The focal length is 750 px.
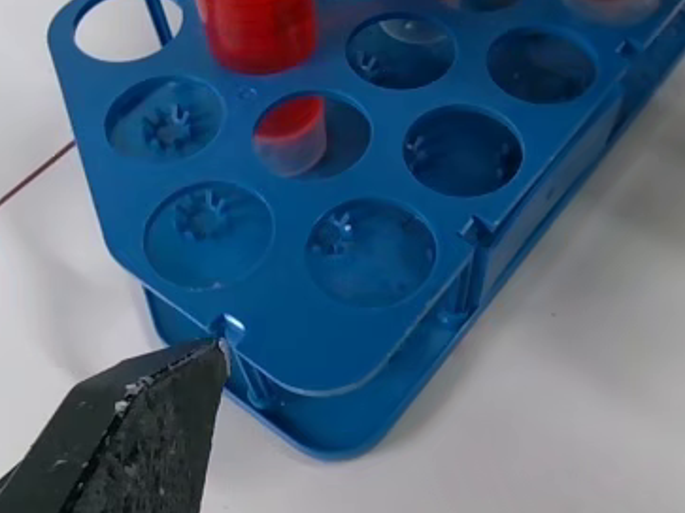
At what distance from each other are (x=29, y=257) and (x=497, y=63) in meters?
0.142

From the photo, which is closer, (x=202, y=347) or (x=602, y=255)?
(x=202, y=347)

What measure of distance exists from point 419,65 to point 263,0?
4.6 cm

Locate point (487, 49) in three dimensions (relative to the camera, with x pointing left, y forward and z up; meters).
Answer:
(-0.037, 0.189, 0.052)

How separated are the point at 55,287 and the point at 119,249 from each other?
5.9cm

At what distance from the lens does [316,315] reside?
15.3cm

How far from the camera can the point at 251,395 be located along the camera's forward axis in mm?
178

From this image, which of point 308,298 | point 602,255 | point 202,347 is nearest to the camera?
point 202,347

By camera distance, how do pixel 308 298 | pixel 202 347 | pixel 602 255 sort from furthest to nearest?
pixel 602 255 → pixel 308 298 → pixel 202 347

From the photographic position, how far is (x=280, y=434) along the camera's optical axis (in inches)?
7.16

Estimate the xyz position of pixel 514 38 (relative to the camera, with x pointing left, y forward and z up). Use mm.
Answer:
(-45, 194, 56)

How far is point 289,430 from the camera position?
182mm

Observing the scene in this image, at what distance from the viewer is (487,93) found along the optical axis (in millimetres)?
181

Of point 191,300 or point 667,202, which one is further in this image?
point 667,202

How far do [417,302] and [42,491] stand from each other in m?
0.097

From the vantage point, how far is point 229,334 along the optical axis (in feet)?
0.510

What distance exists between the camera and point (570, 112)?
0.578 ft

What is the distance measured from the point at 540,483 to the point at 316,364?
67 millimetres

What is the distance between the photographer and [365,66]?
0.198m

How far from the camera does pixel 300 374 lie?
0.147 m

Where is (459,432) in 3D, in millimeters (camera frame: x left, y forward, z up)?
(-29, 182, -44)

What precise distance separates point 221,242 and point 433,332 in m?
0.057
